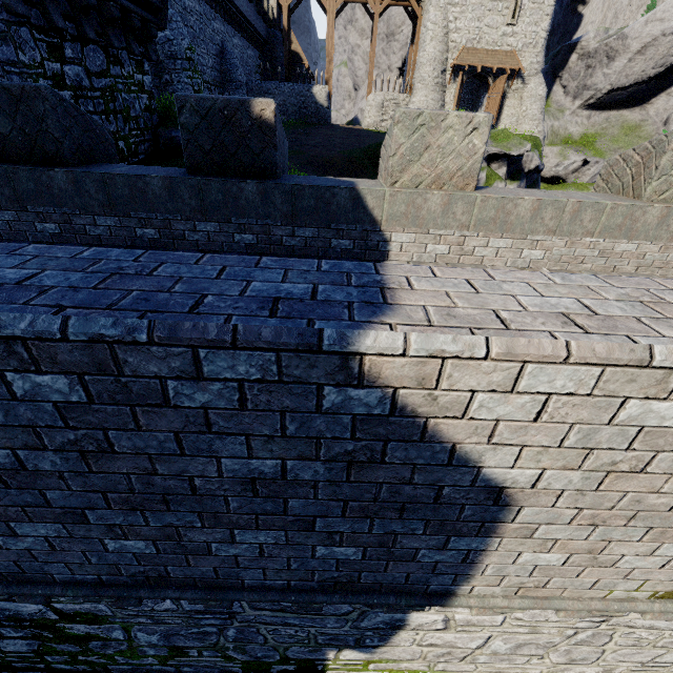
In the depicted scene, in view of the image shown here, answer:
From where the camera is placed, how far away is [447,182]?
5.05 meters

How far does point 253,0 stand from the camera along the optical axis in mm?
30281

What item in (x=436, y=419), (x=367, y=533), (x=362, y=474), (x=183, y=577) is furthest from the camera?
(x=183, y=577)

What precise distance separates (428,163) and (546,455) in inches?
174

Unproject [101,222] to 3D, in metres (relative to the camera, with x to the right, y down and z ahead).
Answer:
(-3.57, -1.74, 5.12)

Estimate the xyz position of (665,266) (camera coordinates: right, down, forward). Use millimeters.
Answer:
(5337, -1136, 5465)

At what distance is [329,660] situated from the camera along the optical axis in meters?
5.21

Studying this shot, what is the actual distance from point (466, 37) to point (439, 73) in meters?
3.14

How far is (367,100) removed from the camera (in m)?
32.3

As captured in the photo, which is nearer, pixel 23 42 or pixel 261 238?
pixel 261 238

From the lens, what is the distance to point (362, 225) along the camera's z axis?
5.13 m

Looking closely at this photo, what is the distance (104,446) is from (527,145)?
91.7 ft

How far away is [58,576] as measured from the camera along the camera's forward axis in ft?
8.79

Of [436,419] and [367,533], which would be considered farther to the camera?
[367,533]

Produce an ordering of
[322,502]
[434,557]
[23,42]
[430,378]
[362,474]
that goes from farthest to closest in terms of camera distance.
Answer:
[23,42], [434,557], [322,502], [362,474], [430,378]

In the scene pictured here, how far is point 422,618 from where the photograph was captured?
14.2 feet

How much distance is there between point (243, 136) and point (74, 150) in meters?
2.56

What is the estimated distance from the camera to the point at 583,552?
2.45 meters

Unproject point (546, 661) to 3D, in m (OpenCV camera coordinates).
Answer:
(3.25, 5.04, 5.21)

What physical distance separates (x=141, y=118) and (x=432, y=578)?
42.1 feet

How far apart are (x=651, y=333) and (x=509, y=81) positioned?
1494 inches

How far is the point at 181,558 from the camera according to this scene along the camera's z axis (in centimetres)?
252

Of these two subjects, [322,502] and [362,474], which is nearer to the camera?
[362,474]
